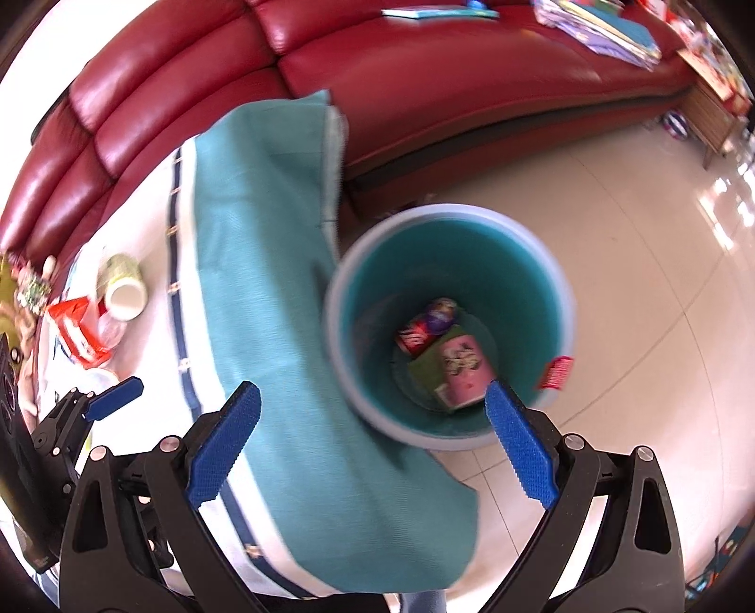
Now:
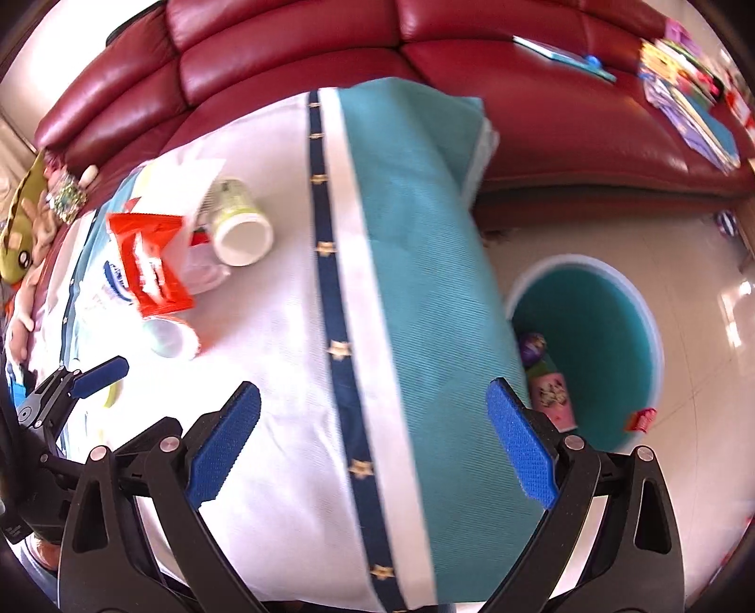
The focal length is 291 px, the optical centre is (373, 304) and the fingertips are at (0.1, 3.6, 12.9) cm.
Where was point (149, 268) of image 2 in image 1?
[78, 337]
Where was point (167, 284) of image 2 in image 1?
[92, 346]
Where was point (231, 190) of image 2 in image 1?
[114, 264]
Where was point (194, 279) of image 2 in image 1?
[108, 337]
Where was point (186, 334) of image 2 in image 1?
[111, 378]
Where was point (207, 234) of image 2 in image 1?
[105, 303]
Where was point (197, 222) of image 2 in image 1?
[98, 296]
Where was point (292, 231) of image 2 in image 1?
[158, 281]
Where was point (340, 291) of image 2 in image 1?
[181, 319]
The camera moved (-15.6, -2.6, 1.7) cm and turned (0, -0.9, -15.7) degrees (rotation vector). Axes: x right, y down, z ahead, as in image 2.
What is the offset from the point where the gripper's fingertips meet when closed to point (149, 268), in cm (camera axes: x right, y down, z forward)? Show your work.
Match in image 1: (78, 337)
Lens distortion: too large to triangulate
Estimated depth ≈ 18.9 cm
Right of the camera ≈ -18.7 cm
Down from the camera ≈ -3.1 cm
From the fingertips = (right, down, depth) − fingertips = (-18.7, -3.1, 18.9) − (0.1, 3.6, 12.9) = (-18.8, -6.7, 6.0) cm
If I closed now, would that point be between the fingertips? no
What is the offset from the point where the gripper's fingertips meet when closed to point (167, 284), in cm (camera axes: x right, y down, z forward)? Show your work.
Match in image 1: (92, 346)
Lens distortion: too large to triangulate
Estimated depth ≈ 20.5 cm
Right of the camera ≈ -17.8 cm
Down from the camera ≈ -1.8 cm
From the fingertips = (right, down, depth) − fingertips = (-17.8, -1.8, 20.5) − (0.1, 3.6, 12.9) = (-17.9, -5.4, 7.6) cm
If I closed now, would that point be between the fingertips? no
